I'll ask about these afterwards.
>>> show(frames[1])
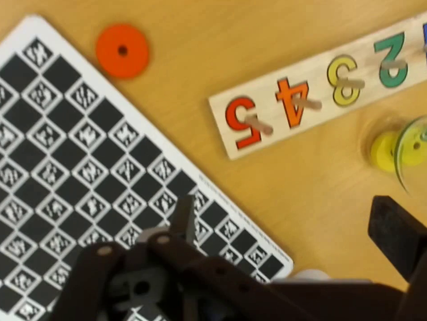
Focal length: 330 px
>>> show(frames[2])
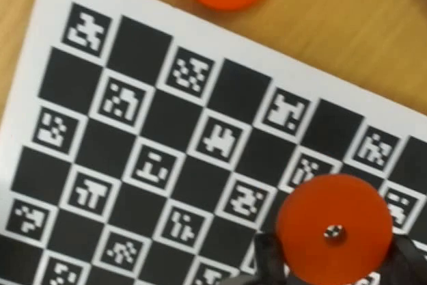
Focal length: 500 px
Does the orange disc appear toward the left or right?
right
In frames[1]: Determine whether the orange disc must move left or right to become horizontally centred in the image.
right
